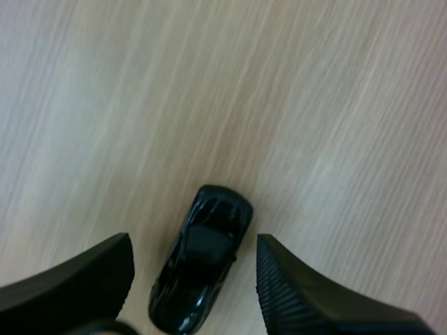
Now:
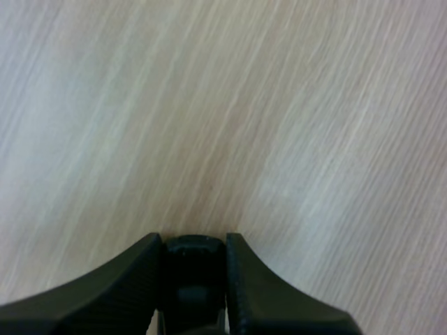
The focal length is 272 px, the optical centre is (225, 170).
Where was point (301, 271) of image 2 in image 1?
[316, 228]
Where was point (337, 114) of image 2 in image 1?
[345, 77]
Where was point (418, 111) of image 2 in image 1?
[425, 69]
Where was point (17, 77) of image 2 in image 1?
[46, 59]
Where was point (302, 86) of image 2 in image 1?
[310, 52]
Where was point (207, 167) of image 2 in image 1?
[223, 134]
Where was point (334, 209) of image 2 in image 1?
[345, 169]
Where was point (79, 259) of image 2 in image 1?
[111, 225]
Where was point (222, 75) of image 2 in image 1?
[233, 46]
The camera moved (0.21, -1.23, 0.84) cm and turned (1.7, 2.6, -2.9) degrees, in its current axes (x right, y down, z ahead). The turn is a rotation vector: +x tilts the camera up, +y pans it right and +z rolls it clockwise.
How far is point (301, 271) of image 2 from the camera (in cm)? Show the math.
In image 1: (316, 228)
Lens distortion: small
Without the rotation = (316, 228) rotated by (-1.7, -2.6, 2.9) degrees = (300, 240)
Shift in y = 240 - 271 = -31 px
Pixels from centre = 240 - 170 = 70 px
Depth = (focal length * move down - pixels from centre * move ahead) / shift = (272 * (-1.23) - 70 * 0.84) / (-31) = (-334.56 - 58.8) / (-31) = -393.36 / (-31) = 12.7 cm
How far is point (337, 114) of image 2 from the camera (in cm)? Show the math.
In image 1: (345, 77)
Lens distortion: small
Without the rotation = (345, 77) rotated by (-1.7, -2.6, 2.9) degrees = (334, 93)
Shift in y = 93 - 114 = -21 px
Pixels from centre = 93 - 170 = -77 px
Depth = (focal length * move down - pixels from centre * move ahead) / shift = (272 * (-1.23) - (-77) * 0.84) / (-21) = (-334.56 - (-64.68)) / (-21) = -269.88 / (-21) = 12.9 cm
